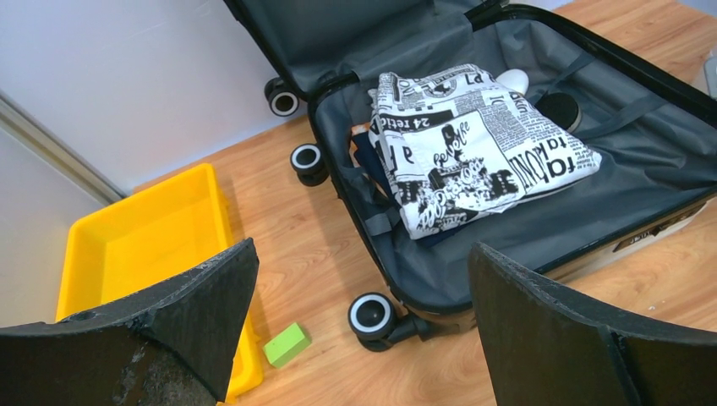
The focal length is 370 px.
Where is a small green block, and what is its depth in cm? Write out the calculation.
Pixel: (290, 342)
Endpoints: (268, 359), (303, 332)
Size in pixels = sqrt((303 - 268)^2 + (359 - 332)^2) = 44 px
True size ≈ 5.1 cm
Depth = focal length * true size / size in pixels = 370 * 5.1 / 44 = 42.9 cm
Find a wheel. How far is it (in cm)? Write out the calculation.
Pixel: (372, 310)
Endpoints: (351, 329), (392, 304)
Size in pixels = sqrt((392 - 351)^2 + (329 - 304)^2) = 48 px
True size ≈ 5.2 cm
Depth = focal length * true size / size in pixels = 370 * 5.2 / 48 = 40.1 cm
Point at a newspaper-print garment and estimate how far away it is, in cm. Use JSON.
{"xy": [476, 156], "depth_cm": 44.7}
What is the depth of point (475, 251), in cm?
13.9
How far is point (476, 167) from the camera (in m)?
0.435
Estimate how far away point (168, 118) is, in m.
0.651
